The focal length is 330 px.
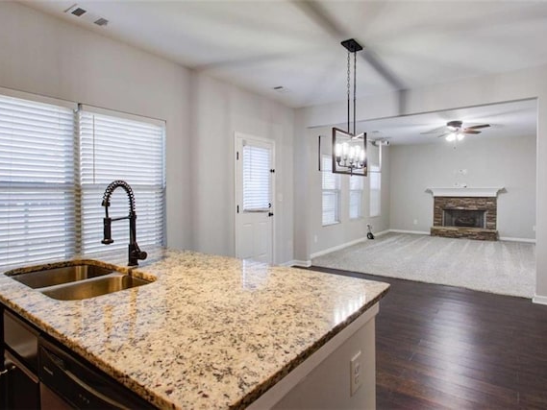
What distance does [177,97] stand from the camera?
3.84 m

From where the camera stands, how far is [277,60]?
3.67m

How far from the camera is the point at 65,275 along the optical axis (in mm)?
1960

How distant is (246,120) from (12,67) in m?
2.72

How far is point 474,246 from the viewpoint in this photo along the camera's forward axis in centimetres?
767

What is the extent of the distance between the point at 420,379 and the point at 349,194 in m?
5.85

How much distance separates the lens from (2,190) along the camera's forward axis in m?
2.53

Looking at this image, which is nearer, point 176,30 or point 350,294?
point 350,294

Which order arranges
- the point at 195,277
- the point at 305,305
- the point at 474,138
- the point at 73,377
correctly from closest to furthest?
the point at 73,377 < the point at 305,305 < the point at 195,277 < the point at 474,138

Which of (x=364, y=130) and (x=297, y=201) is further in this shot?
(x=364, y=130)

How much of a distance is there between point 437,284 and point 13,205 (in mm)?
4857

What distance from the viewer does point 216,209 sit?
4.27 metres

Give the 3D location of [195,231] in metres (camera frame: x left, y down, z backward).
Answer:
(0.93, 0.32, -4.01)

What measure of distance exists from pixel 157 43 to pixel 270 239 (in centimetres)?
309

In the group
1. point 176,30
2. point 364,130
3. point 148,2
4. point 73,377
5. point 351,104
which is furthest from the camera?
point 364,130

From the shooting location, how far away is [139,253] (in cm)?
181

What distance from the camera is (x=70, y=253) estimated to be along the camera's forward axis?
294 cm

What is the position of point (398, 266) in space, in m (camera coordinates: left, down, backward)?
(-2.12, 1.04, -5.66)

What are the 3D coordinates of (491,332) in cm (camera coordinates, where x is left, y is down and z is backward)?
(-200, 117, -306)

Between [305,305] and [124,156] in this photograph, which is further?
[124,156]

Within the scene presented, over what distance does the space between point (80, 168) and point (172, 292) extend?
85.9 inches

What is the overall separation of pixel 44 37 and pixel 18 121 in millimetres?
735

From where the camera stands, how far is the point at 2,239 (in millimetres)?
2541
